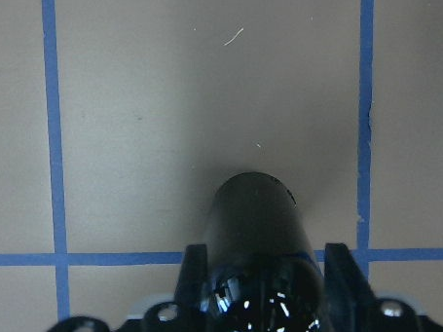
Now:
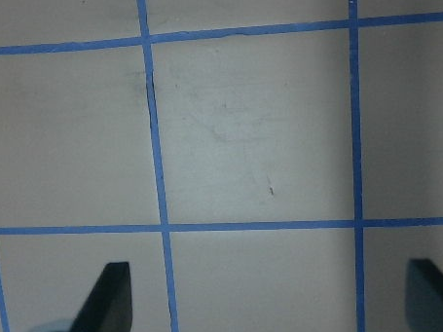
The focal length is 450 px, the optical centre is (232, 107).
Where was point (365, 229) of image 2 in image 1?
[71, 267]
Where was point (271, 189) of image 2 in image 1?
out of view
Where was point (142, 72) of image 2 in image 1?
out of view
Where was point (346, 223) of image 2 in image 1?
[42, 258]
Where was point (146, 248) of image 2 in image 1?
out of view
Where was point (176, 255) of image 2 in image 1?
out of view
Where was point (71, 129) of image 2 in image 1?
out of view
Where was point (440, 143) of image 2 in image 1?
[175, 140]
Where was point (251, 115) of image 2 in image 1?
out of view
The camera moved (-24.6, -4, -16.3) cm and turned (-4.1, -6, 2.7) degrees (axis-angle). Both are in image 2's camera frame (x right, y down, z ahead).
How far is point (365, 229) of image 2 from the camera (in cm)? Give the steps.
Match in image 1: (71, 267)
Lens distortion: small
Corrected for the turn = (71, 267) rotated by (4.1, 6, -2.7) degrees = (132, 233)
Parallax in x = 132 - 365 = -233 px
Pixels from centre = 132 - 232 = -100 px
Depth = (focal length · move right - pixels from centre · move ahead) / parallax = (450 · (-24.6) - (-100) · (-16.3)) / (-233) = (-11070 - 1630) / (-233) = -12700 / (-233) = 54.5 cm
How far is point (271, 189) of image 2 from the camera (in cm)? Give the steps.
Match in image 1: out of view, so can't triangulate
Depth ≈ 55.0 cm
